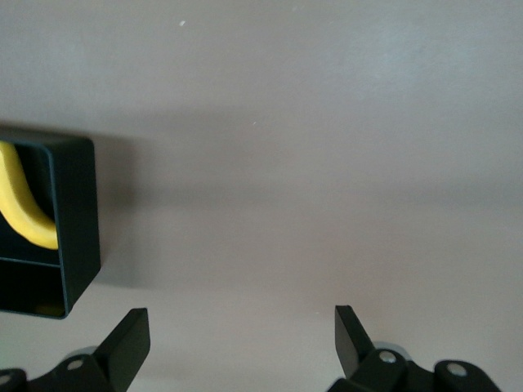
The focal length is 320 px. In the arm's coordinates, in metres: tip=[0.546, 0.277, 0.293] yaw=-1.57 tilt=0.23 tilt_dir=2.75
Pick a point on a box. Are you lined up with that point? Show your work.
Box: pixel (78, 215)
Where the gripper would land: (272, 172)
Gap right in the picture: about -0.255 m
Gap up in the picture: about -0.046 m
Picture right, in the arm's axes = (cos(yaw), sin(yaw)) = (cos(-1.57), sin(-1.57)) = (0.001, -1.000)
Picture up, in the arm's axes = (-sin(yaw), cos(yaw)) = (1.000, 0.001)
Move = gap right * picture right + gap up * picture up = -0.255 * (0.001, -1.000) + (-0.046) * (1.000, 0.001) = (-0.046, 0.255) m
Target = tip + move = (0.546, 0.277) + (-0.046, 0.255) = (0.500, 0.532) m
Distance to move = sqrt((-0.046)^2 + 0.255^2) = 0.259 m
Lined up (within 0.02 m)? 0.259 >= 0.02, so no
